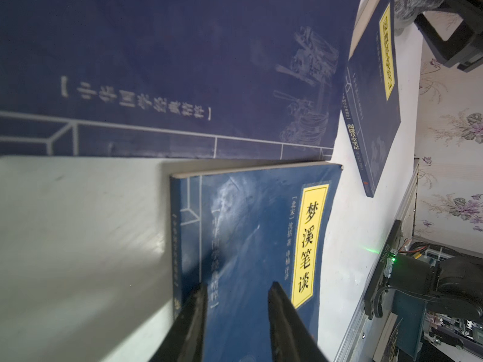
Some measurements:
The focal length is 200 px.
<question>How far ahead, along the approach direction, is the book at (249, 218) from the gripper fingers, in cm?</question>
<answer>2.7 centimetres more.</answer>
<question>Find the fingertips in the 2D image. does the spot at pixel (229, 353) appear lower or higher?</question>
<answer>The spot at pixel (229, 353) is lower in the 2D image.</answer>
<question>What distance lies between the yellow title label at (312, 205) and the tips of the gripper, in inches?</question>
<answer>3.4 inches away.</answer>
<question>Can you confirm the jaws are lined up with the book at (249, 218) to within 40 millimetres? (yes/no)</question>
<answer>Yes</answer>
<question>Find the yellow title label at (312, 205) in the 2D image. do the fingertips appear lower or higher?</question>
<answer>In the 2D image, the fingertips appear lower than the yellow title label at (312, 205).</answer>
